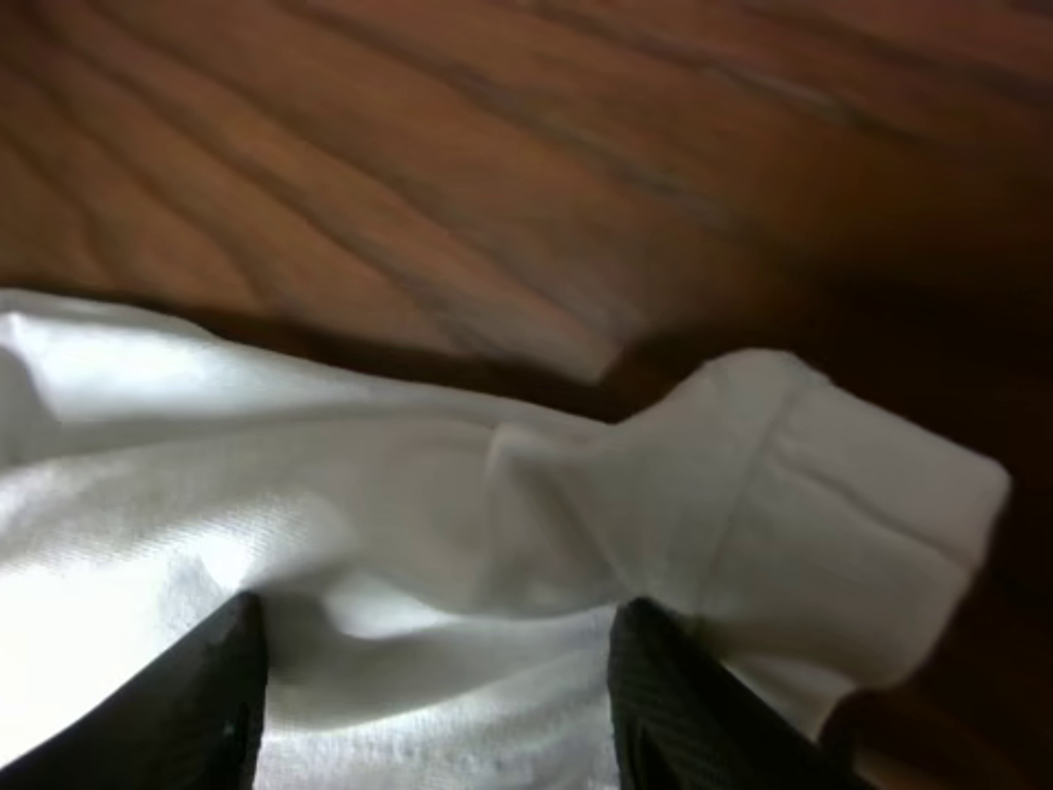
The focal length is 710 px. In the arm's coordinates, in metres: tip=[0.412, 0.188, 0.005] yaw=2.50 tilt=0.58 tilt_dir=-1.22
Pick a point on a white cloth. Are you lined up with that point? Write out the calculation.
White cloth: at (99, 468)
Where the gripper would land: (467, 628)
Gap right in the image ≈ -0.072 m
Gap up in the image ≈ 0.016 m
Image right, in the arm's axes = (cos(yaw), sin(yaw)) = (cos(2.50), sin(2.50)) = (-0.801, 0.598)
Image up, in the arm's axes = (-sin(yaw), cos(yaw)) = (-0.598, -0.801)
Move = gap right × image right + gap up × image up = -0.072 × (-0.801, 0.598) + 0.016 × (-0.598, -0.801) = (0.048, -0.056) m
New position = tip + move = (0.412, 0.188) + (0.048, -0.056) = (0.460, 0.132) m
Distance to move = √(0.048² + (-0.056)²) = 0.074 m
Lined up (within 0.02 m)? 0.074 ≥ 0.02, so no
